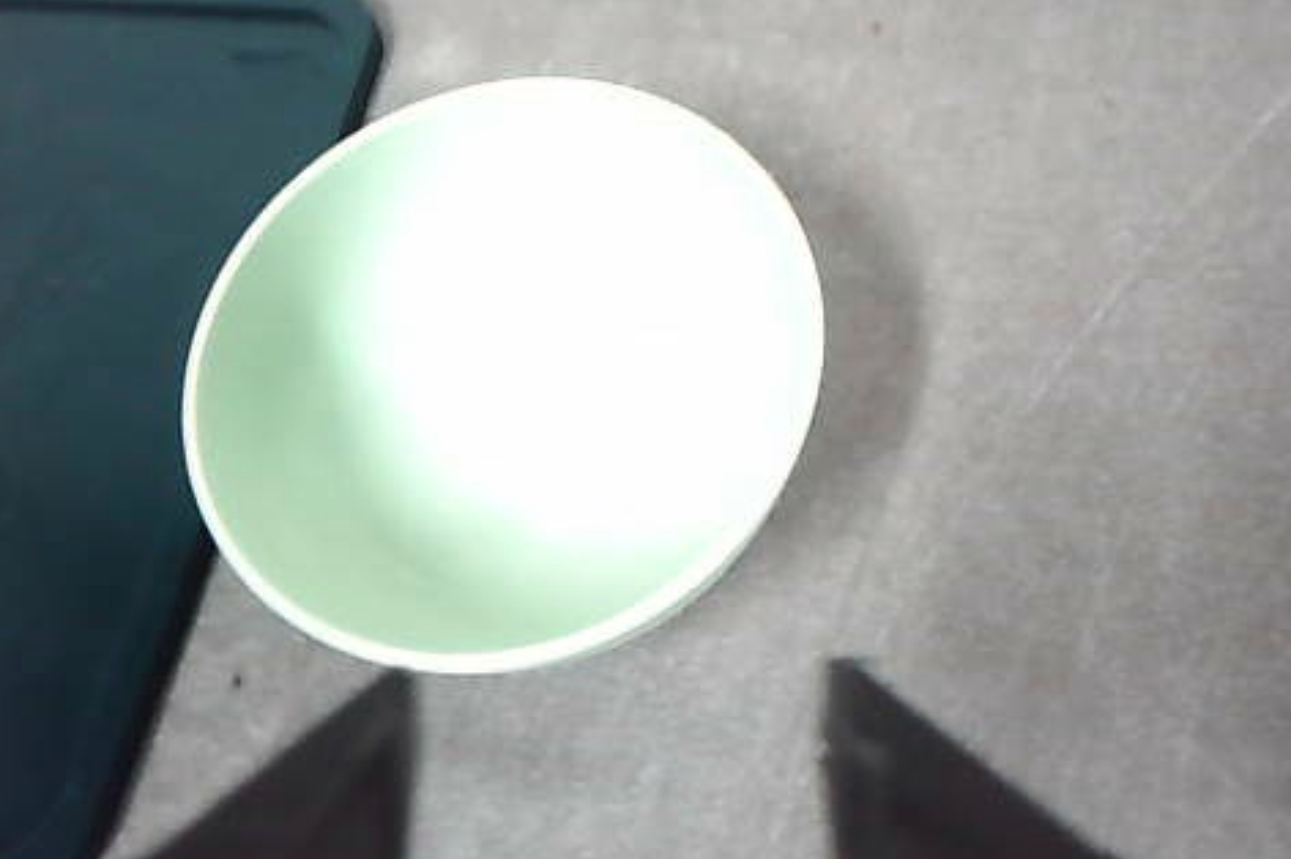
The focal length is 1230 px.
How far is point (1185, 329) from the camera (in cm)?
28.7
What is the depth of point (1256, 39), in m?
0.315
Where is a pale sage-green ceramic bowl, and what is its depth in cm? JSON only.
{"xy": [501, 376], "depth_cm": 31.8}
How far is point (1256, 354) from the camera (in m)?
0.281
